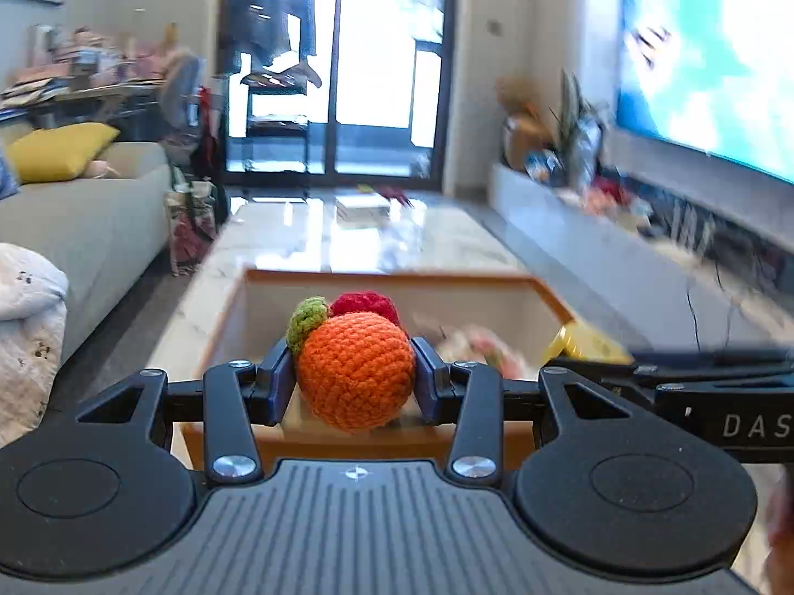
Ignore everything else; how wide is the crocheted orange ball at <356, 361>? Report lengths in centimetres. About 3.5 centimetres
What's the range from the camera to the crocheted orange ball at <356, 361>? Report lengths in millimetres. About 113 millimetres
